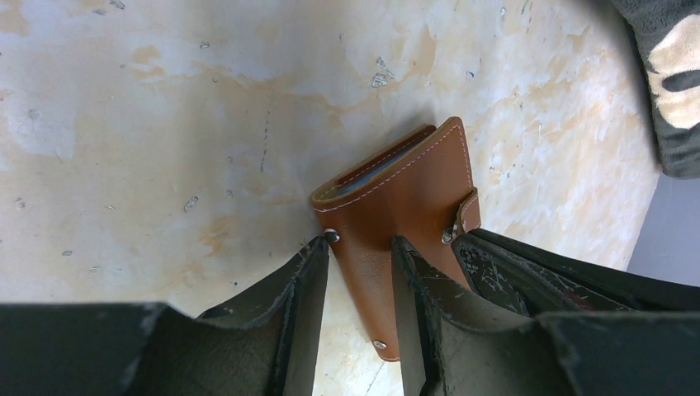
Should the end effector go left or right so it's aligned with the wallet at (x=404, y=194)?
right
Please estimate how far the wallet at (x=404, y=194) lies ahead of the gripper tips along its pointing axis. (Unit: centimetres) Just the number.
1.5
